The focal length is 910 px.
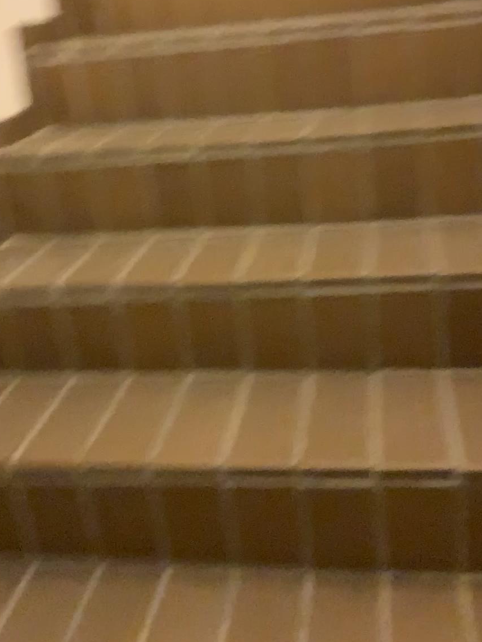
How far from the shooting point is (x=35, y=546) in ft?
4.63

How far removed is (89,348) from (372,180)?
1.99ft

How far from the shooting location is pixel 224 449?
4.45 ft

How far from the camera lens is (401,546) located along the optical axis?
1.32 m

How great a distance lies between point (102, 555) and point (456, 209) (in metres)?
0.87

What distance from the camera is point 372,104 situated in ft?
6.15

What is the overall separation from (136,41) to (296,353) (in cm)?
87

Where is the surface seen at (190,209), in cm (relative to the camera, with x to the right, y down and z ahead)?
(-10, -22, 176)

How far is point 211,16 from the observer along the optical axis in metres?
2.13

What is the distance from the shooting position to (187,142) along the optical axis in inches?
68.7

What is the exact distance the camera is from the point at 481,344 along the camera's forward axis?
149 centimetres

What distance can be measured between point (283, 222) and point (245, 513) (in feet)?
2.01

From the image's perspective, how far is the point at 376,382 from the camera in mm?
1476

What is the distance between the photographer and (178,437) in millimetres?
1397

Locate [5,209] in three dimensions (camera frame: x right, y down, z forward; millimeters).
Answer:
(-472, -222, 1786)

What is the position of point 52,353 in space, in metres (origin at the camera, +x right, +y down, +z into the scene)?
(-0.34, 0.06, 1.61)
